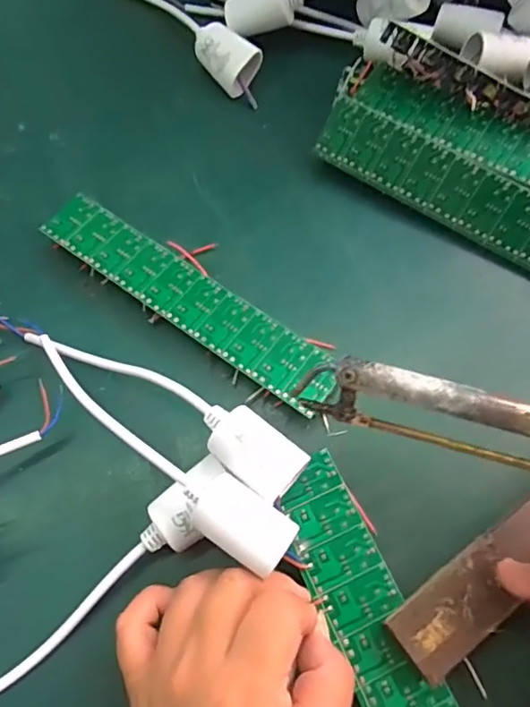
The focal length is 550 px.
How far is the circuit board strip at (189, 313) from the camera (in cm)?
32.4
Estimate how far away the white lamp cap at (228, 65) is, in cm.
38.7
